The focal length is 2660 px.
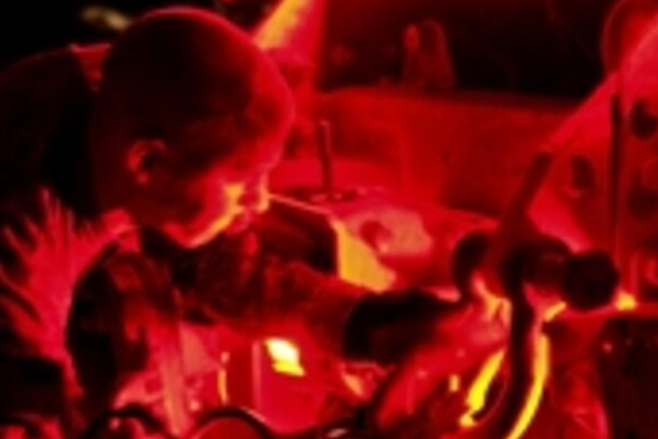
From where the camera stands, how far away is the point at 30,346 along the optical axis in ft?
13.1

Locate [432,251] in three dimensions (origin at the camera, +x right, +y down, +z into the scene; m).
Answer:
(0.18, 0.06, 4.70)

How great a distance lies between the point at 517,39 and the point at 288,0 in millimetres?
499

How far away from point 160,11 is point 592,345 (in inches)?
35.8

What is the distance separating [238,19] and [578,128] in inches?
59.2

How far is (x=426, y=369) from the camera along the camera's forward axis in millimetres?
4271

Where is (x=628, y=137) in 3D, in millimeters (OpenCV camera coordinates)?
(460, -125, 4095)

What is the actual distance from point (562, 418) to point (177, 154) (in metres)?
0.89

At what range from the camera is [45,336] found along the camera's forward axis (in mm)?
4033

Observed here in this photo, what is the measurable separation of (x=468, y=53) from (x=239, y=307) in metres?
1.02

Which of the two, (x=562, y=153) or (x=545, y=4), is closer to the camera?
(x=562, y=153)

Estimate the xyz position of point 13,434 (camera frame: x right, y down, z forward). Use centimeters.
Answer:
(-46, 31, 388)

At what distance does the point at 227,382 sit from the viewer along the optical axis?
16.2 ft

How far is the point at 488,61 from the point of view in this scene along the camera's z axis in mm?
5365

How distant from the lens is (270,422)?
193 inches

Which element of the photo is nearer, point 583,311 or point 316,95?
point 583,311

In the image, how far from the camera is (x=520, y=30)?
5367 mm

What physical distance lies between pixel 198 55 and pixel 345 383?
0.89 m

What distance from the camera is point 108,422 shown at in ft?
13.6

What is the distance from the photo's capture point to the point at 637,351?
3.91m

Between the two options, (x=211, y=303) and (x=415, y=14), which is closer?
(x=211, y=303)
